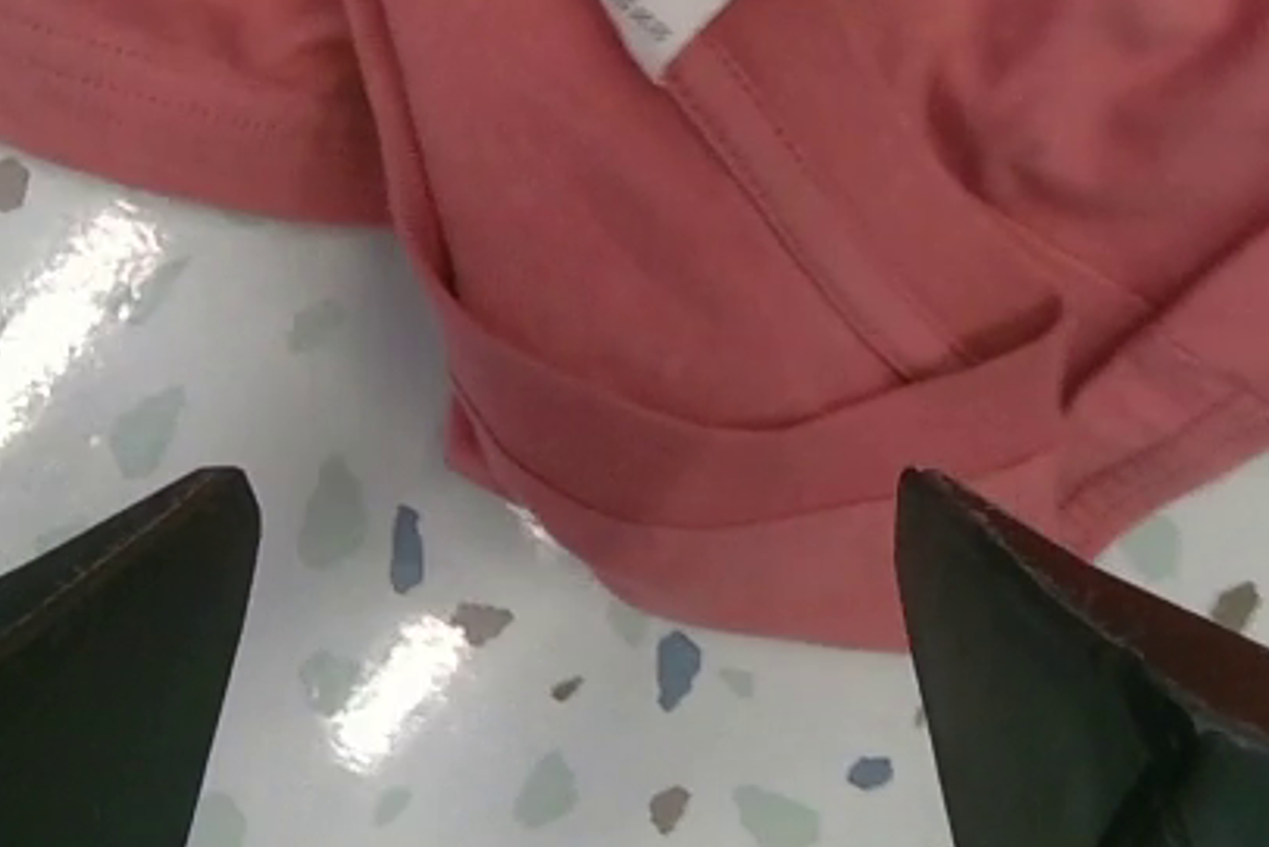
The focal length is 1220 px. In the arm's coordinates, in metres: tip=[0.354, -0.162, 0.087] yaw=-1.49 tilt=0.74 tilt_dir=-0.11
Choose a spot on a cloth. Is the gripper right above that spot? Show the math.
Cloth: at (1114, 151)
Spot straight below the gripper: (539, 426)
Offset right in the picture ≈ 0.091 m
Offset up in the picture ≈ 0.042 m
Picture right, in the arm's axes = (cos(yaw), sin(yaw)) = (cos(-1.49), sin(-1.49)) = (0.081, -0.997)
Picture up, in the arm's axes = (-sin(yaw), cos(yaw)) = (0.997, 0.081)
Move = offset right × picture right + offset up × picture up = 0.091 × (0.081, -0.997) + 0.042 × (0.997, 0.081) = (0.049, -0.087) m
Target = tip + move = (0.354, -0.162) + (0.049, -0.087) = (0.403, -0.249) m
Length of the move = √(0.049² + (-0.087)²) = 0.100 m
Lined up (within 0.02 m)? 0.100 ≥ 0.02, so no
